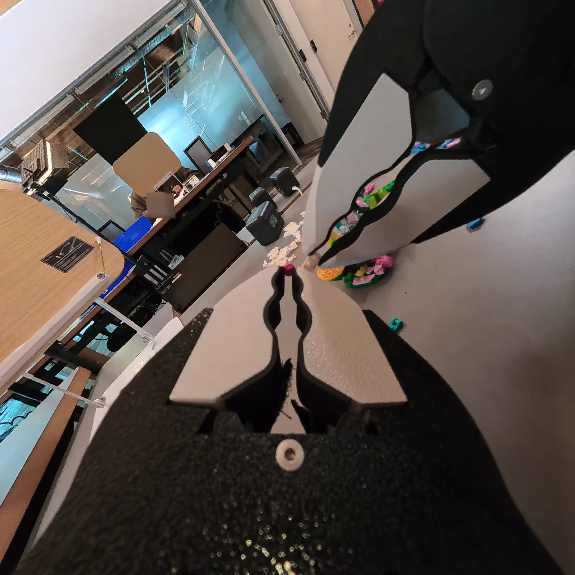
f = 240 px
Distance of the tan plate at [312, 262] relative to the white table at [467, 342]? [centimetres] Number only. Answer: 11.5
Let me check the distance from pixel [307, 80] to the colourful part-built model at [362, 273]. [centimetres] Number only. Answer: 487.8
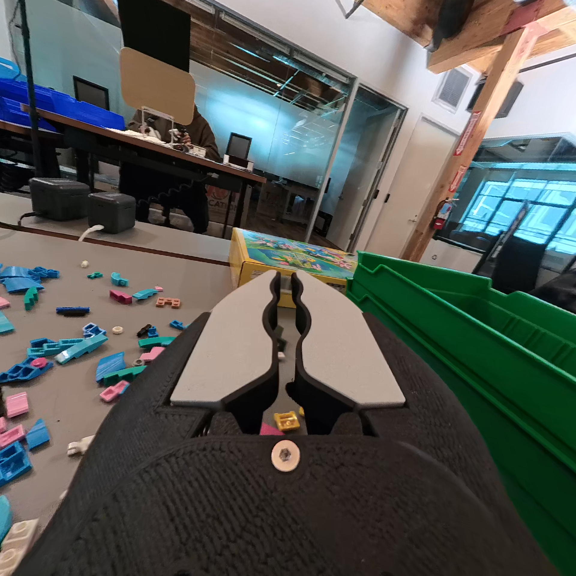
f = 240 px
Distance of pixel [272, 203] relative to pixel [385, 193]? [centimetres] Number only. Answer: 196.9
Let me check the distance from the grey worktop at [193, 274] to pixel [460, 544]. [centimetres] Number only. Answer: 38.2
